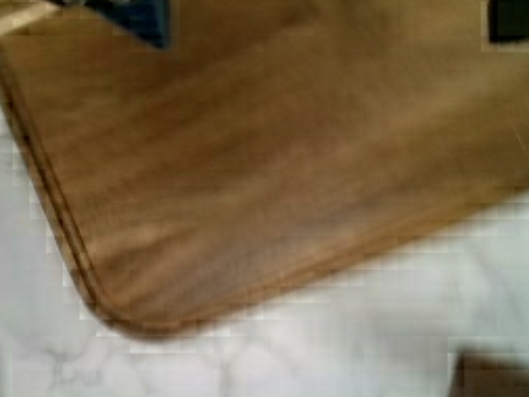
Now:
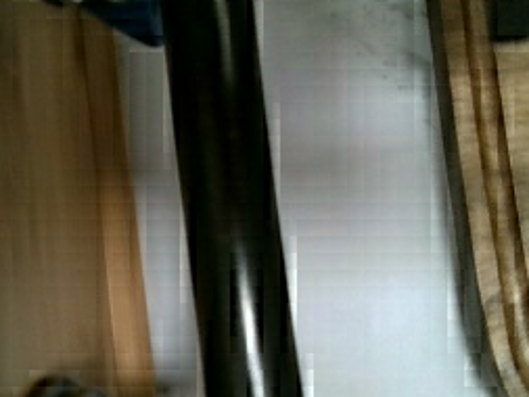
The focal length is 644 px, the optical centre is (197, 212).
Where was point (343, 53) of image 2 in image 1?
out of view
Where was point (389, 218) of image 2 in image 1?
[30, 241]
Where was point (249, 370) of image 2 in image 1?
out of view
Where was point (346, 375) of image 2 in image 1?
[30, 325]
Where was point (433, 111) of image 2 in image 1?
[35, 182]
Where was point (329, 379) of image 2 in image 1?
[23, 330]
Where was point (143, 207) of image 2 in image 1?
out of view
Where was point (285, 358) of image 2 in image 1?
out of view
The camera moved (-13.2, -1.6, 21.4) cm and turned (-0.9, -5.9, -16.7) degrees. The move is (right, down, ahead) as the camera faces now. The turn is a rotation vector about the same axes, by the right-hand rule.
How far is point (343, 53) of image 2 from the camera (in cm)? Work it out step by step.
In image 1: out of view, so can't triangulate
Depth by eye ≈ 22.5 cm
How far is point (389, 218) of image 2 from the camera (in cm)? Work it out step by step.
In image 1: (30, 241)
Lens distortion: small
Without the rotation = (30, 241) rotated by (0.9, 5.9, 16.7) degrees = (98, 192)
Parallax in x = 98 - 389 = -291 px
Pixels from centre = 98 - 197 = -99 px
Depth = (focal length · move right - pixels from centre · move ahead) / parallax = (644 · (-13.2) - (-99) · 21.4) / (-291) = (-8500.8 - (-2118.6)) / (-291) = -6382.2 / (-291) = 21.9 cm
